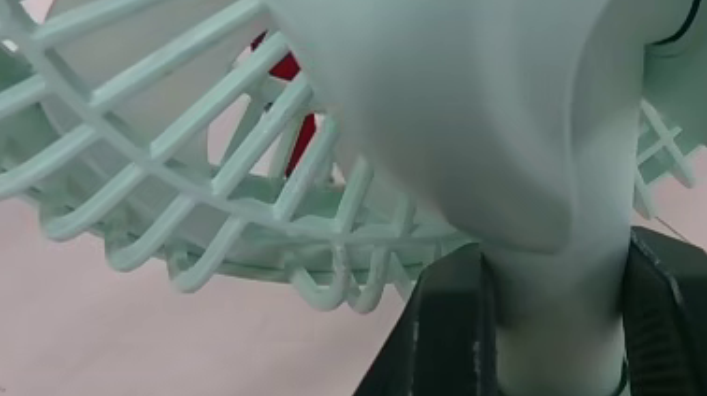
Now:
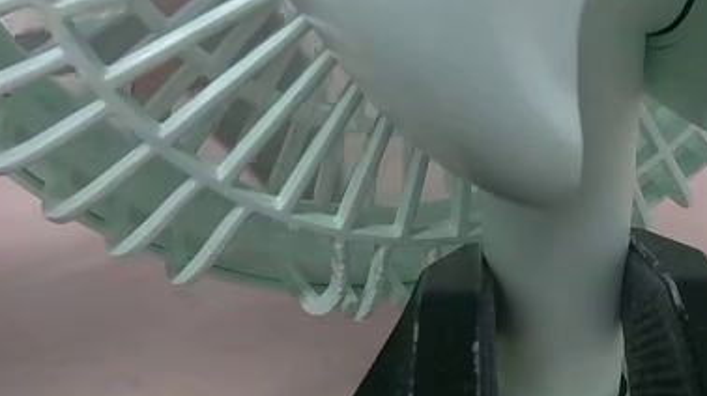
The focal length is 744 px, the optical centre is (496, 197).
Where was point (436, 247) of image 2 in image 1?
moved
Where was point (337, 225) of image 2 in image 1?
moved
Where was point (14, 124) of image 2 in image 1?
moved
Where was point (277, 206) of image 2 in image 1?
moved
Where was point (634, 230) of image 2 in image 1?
on the gripper
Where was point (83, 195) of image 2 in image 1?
moved
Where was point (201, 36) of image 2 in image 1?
moved
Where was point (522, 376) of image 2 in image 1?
moved
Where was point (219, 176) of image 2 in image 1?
moved
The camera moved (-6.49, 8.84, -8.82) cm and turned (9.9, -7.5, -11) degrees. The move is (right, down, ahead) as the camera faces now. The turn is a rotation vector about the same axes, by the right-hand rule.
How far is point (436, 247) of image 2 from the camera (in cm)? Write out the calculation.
In image 1: it moved, so can't triangulate
Depth by eye ≈ 9.4 cm
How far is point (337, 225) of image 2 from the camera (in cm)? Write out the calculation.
In image 1: it moved, so can't triangulate
Depth by eye ≈ 8.5 cm
